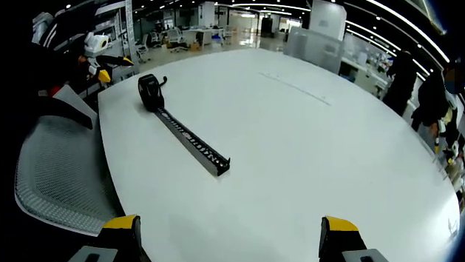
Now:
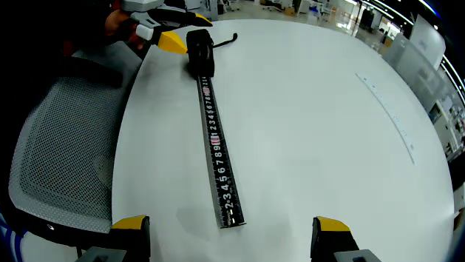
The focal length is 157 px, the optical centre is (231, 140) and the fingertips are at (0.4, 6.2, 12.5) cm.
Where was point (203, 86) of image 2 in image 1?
[162, 113]
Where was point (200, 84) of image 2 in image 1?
[158, 113]
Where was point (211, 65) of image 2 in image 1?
[162, 100]
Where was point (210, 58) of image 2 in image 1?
[160, 95]
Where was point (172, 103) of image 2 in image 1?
[142, 130]
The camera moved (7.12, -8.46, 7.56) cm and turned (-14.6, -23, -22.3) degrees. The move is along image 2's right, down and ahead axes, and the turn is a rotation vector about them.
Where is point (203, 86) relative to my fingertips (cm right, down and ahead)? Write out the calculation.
Match in image 1: (162, 113)
Lens distortion: too large to triangulate
Depth ≈ 24.8 cm
Right of the camera ≈ -4.6 cm
Down from the camera ≈ -8.9 cm
From the fingertips = (right, down, depth) − fingertips = (-4.6, -8.9, 24.8) − (0.4, 6.2, 12.5) = (-5.0, -15.1, 12.3) cm
Between the fingers? no
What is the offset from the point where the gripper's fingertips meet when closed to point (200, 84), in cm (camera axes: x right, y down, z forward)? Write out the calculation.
Match in image 1: (158, 113)
Lens distortion: too large to triangulate
Depth ≈ 25.2 cm
Right of the camera ≈ -5.2 cm
Down from the camera ≈ -9.5 cm
From the fingertips = (right, down, depth) − fingertips = (-5.2, -9.5, 25.2) − (0.4, 6.2, 12.5) = (-5.6, -15.7, 12.7) cm
Between the fingers? no
